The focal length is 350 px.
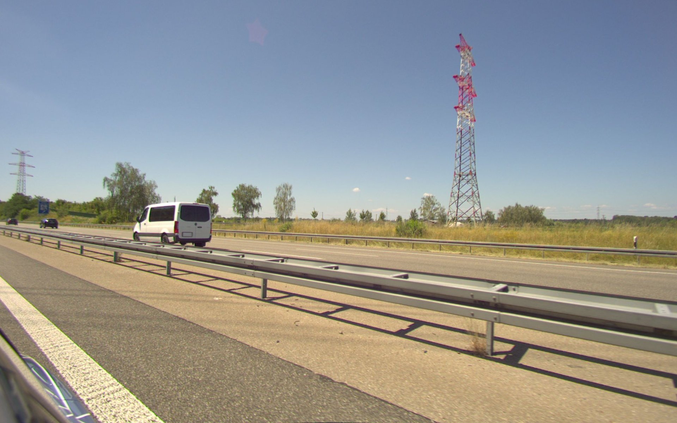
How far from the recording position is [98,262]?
11.8 meters

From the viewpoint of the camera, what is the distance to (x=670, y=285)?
10.1 meters

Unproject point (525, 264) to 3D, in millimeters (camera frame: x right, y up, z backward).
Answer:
(8345, -2309, -15269)

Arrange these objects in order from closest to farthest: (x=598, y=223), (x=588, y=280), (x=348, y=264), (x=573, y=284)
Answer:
1. (x=573, y=284)
2. (x=588, y=280)
3. (x=348, y=264)
4. (x=598, y=223)

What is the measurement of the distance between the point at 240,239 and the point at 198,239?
1.91 meters

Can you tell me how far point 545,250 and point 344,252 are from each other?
1079 cm

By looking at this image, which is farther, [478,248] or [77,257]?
[478,248]

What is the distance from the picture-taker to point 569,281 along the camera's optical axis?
9.71m

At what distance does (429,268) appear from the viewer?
1247 centimetres

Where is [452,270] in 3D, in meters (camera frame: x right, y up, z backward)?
(4.01, -1.98, -11.84)

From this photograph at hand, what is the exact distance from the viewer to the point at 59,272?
9345 mm

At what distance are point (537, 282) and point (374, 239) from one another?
1692 centimetres

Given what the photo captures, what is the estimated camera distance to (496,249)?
2261cm

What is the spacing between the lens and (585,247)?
2015cm

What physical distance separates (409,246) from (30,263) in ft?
71.4

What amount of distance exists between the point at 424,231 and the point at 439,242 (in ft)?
17.5

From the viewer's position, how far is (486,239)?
81.6ft

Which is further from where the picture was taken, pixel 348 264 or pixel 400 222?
pixel 400 222

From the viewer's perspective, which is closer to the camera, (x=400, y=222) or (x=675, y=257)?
(x=675, y=257)

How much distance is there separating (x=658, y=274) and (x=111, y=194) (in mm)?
89901

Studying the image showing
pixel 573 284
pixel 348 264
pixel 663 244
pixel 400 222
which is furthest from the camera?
pixel 400 222

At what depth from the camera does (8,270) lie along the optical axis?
9.78 metres

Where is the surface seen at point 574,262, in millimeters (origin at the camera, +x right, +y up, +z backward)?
(12065, -2533, -17603)
